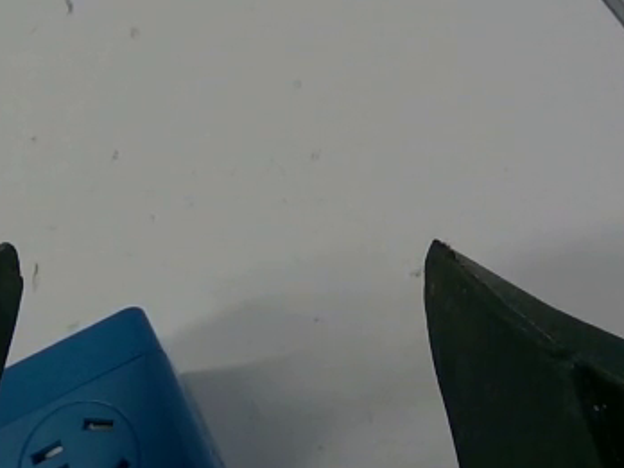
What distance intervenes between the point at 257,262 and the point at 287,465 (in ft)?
0.24

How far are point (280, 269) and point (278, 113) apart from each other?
0.07 metres

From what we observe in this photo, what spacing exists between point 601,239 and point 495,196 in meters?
0.04

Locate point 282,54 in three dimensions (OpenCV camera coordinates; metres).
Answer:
(-0.014, -0.083, 0.321)

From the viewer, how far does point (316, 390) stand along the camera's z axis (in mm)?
243

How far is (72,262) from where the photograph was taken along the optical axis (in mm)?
270

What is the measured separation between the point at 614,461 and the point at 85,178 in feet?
0.83

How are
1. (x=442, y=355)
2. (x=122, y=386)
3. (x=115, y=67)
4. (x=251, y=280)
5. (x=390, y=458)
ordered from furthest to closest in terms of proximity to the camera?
(x=115, y=67)
(x=251, y=280)
(x=390, y=458)
(x=122, y=386)
(x=442, y=355)

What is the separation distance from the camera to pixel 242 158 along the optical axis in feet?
0.96

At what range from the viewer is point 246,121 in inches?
11.89

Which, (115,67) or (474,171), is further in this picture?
(115,67)

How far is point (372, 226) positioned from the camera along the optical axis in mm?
273

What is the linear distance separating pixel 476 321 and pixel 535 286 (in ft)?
0.49

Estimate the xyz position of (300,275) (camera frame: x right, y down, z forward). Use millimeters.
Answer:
(-5, 15, 264)

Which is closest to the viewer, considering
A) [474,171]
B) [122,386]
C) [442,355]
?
[442,355]

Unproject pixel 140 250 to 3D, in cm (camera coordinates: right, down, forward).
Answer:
(-6.7, 0.6, 27.2)

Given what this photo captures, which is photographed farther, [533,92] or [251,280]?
[533,92]

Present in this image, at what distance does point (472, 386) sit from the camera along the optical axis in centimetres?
12.2

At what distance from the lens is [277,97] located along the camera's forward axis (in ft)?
1.01

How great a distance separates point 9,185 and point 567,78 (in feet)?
0.80

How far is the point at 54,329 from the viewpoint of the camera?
0.842ft

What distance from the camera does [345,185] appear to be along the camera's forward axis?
28.4 cm

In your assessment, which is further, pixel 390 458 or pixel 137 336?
pixel 390 458
